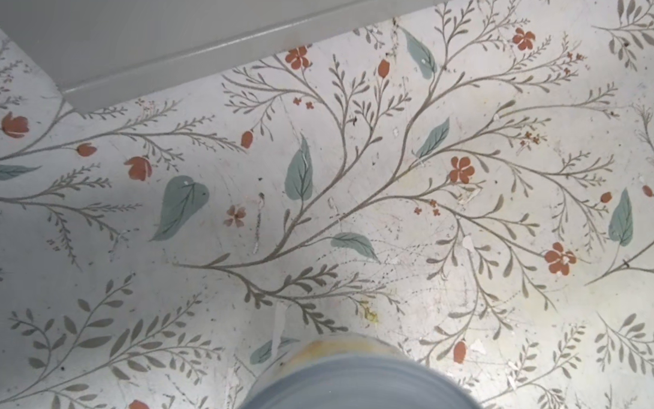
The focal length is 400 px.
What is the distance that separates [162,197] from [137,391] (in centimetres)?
8.5

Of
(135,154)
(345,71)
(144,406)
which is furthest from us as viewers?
(345,71)

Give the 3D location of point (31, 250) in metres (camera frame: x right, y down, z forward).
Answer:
(-0.132, 0.020, 0.192)

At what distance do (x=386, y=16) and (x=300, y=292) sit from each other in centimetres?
15.0

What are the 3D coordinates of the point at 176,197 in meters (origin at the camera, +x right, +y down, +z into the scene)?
(-0.072, -0.002, 0.205)

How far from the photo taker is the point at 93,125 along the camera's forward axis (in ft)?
0.678

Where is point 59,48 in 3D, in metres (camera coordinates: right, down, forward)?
(-0.099, -0.053, 0.166)

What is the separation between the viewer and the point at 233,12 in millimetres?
184

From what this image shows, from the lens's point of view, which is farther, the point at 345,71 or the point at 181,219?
the point at 345,71

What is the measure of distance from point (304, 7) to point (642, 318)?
0.248 meters

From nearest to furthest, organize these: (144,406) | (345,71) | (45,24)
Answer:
(45,24) → (144,406) → (345,71)

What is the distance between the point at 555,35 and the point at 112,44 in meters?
0.243

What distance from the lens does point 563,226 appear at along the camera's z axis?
0.227 m

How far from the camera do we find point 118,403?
7.20 inches

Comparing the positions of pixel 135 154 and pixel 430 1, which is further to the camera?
pixel 430 1

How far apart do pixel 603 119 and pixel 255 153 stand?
211 millimetres

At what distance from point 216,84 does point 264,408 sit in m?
0.173

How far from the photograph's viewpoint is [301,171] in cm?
21.5

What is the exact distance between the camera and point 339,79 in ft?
0.746

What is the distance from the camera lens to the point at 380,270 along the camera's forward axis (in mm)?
209

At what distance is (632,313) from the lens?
22.1cm

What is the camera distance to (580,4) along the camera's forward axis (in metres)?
0.258

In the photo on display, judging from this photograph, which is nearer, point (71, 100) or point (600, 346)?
point (71, 100)
